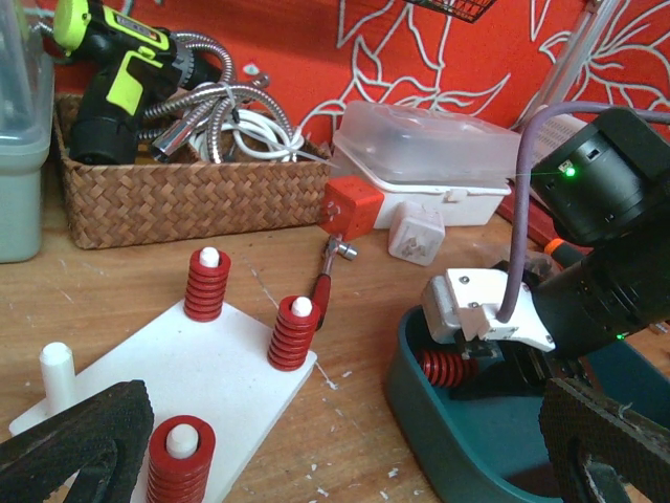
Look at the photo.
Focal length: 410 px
Q: Need to know the nearer one: the point at 604,384 or the point at 79,420.
A: the point at 79,420
Q: Need depth of the point at 85,233 from the camera.
A: 35.5 centimeters
Q: Between the point at 600,283 and the point at 508,464, which is further from where the shot was taken?
A: the point at 508,464
Q: Which is closest to the camera between the point at 305,432 and the point at 573,172?
A: the point at 573,172
Q: Find the real distance, not the image one, between the point at 573,172 and the point at 508,464.
A: 21.9 centimeters
